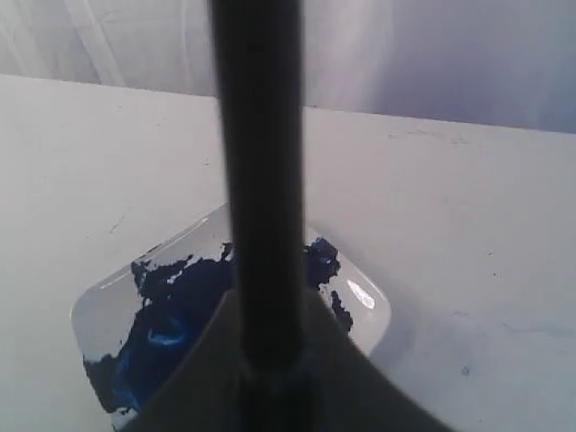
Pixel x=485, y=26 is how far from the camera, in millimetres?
Maybe 622 millimetres.
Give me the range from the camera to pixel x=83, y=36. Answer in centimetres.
About 97.3 centimetres from the camera.
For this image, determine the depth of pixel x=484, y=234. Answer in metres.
Depth: 0.536 metres.
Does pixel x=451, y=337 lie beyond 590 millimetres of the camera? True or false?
False
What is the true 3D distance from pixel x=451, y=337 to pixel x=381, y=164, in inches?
It comes to 9.3 inches.
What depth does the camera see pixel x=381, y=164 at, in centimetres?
Its depth is about 63.8 centimetres.
